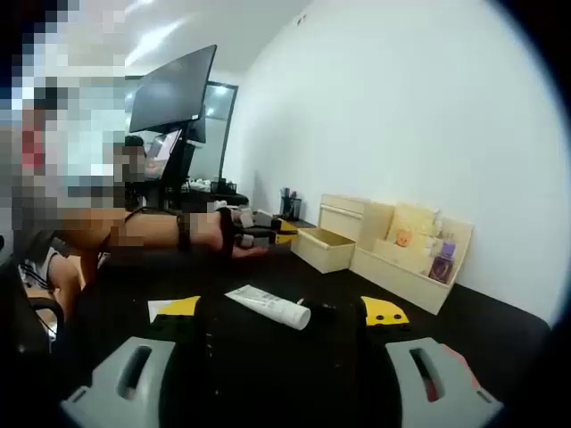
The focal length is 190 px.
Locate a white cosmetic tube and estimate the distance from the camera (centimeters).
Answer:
(268,306), 19.9 centimeters

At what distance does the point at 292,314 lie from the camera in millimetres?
183

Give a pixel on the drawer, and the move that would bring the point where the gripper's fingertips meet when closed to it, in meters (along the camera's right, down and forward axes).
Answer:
[323, 249], offset (0.061, 0.011, 0.214)

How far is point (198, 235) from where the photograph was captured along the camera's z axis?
27.1 centimetres

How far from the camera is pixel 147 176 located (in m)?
0.69

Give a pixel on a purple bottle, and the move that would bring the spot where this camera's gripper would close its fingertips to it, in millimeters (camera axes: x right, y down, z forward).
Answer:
[442,264], offset (254, 30, 99)

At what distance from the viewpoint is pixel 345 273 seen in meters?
0.35

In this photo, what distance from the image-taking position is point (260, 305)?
0.667 ft

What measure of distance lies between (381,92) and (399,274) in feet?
1.92

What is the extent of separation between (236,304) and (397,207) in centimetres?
40.8

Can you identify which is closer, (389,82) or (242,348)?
(242,348)

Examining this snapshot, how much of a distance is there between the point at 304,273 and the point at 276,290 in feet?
0.29

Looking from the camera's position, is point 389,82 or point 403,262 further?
point 389,82

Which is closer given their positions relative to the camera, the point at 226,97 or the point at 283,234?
the point at 283,234

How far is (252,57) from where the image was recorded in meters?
1.70

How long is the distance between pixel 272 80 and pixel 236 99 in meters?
1.23

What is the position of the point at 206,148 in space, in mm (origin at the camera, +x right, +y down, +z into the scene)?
(-1079, -905, 2355)

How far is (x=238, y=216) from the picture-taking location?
0.34 m

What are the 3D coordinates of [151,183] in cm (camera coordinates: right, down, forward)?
(-54.8, -12.5, 63.0)

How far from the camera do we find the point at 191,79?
55.8 centimetres
